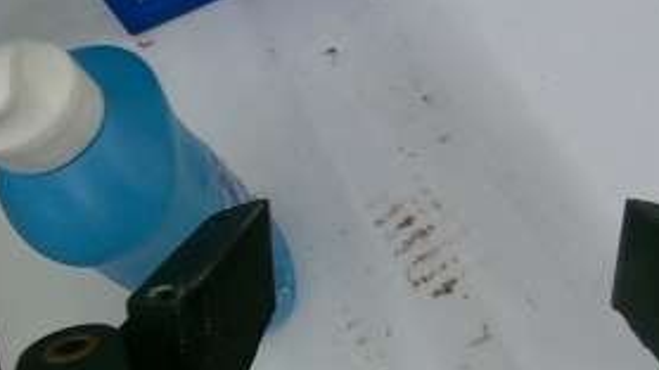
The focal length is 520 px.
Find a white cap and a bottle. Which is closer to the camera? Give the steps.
White cap: at (22, 103), depth ≈ 11.6 cm
Bottle: at (110, 181), depth ≈ 13.7 cm
Comparison: 11.6 < 13.7
Closer: white cap
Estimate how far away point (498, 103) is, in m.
0.33
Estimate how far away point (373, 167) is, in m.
0.32
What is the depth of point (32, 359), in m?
0.06
